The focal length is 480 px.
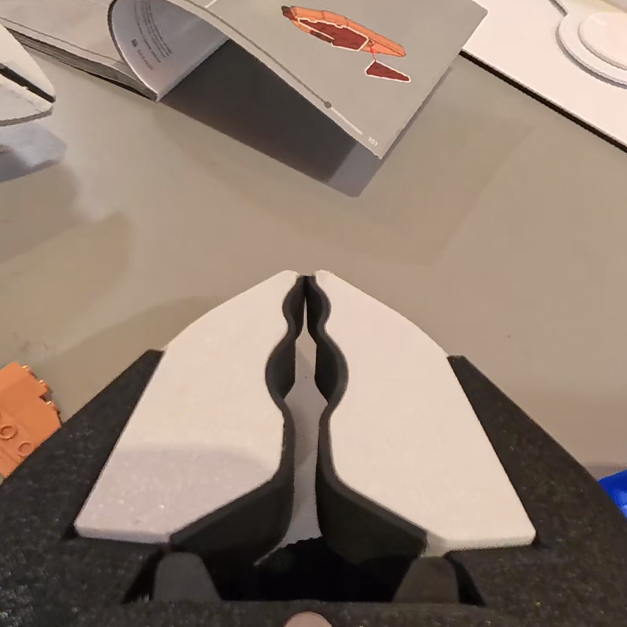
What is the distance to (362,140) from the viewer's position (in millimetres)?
201

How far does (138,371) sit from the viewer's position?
90 mm

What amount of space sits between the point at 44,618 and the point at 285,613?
0.028 meters

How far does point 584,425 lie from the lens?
7.20 inches

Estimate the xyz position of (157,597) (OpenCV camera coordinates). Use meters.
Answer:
(-0.018, 0.033, 0.057)

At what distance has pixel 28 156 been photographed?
0.728ft

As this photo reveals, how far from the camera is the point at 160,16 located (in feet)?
0.798

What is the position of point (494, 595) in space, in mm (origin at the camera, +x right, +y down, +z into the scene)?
(22, 34, 59)

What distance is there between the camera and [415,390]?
0.088m

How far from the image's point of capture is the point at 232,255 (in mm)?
206

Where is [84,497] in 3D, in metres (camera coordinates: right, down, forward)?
(-0.032, 0.026, 0.068)

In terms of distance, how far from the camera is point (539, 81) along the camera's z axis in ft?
0.937

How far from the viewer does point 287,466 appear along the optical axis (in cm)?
7.4
